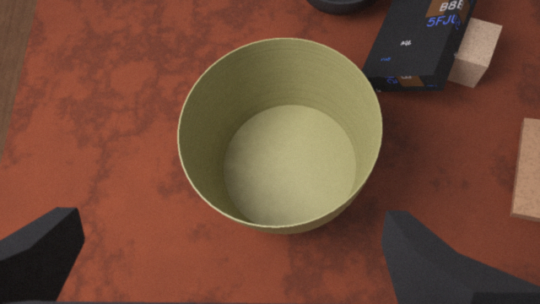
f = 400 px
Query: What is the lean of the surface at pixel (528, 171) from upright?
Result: 78°
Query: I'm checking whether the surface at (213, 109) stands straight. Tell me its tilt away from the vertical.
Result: 6°
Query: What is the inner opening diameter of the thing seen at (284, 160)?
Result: 17.4 centimetres
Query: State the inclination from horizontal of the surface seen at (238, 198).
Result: 1°
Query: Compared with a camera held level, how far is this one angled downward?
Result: 68°
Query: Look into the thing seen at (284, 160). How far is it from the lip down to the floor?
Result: 11.1 centimetres
